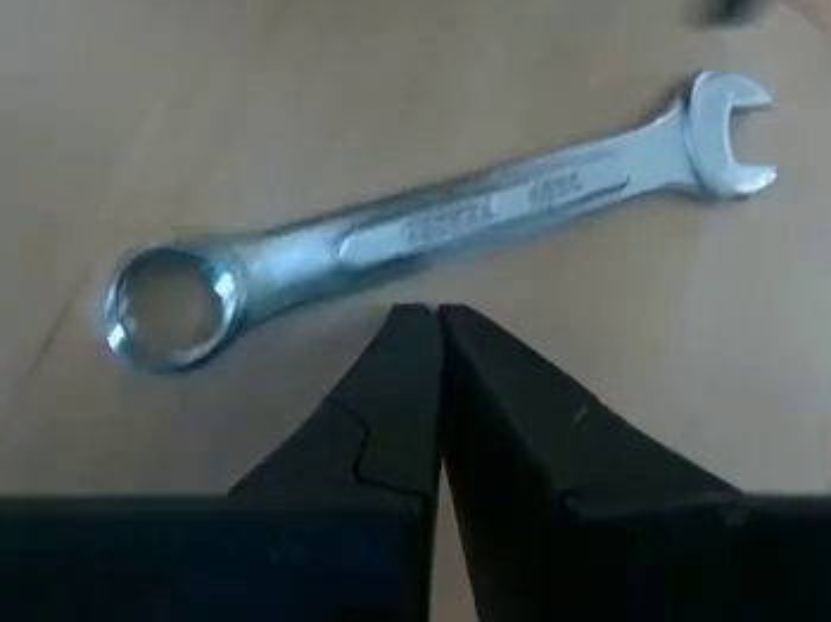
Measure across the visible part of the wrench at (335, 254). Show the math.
Real span ≈ 9.5 cm
Opposite edges: (103, 327), (726, 133)
Apparent span = √((726 - 103)² + (327 - 133)²) = 653 px
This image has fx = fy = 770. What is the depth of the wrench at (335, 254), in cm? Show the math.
Distance = focal length × real span / apparent span = 770 × 9.5 / 653 = 11.2 cm
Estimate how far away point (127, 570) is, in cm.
3.5
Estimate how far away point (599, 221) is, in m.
0.116
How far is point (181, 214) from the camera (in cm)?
10.1
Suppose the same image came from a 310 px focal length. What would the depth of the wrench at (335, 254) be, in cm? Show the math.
Distance = focal length × real span / apparent span = 310 × 9.5 / 653 = 4.5 cm
